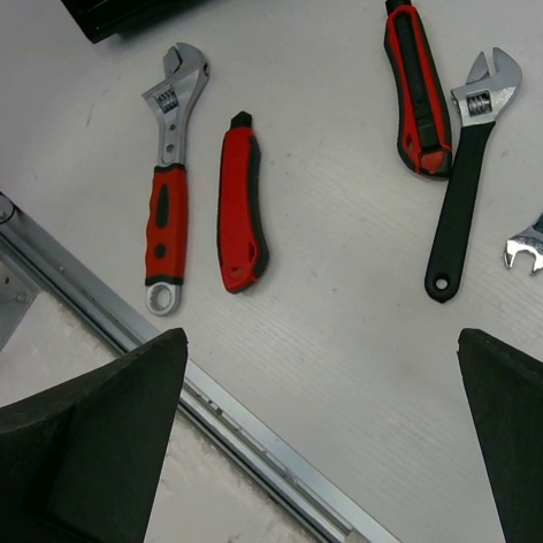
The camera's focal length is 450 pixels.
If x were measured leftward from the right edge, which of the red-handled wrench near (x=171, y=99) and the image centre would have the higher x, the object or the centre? the object
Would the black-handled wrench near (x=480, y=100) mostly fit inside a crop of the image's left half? no
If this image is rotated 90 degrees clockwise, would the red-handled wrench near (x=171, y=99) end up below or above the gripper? above
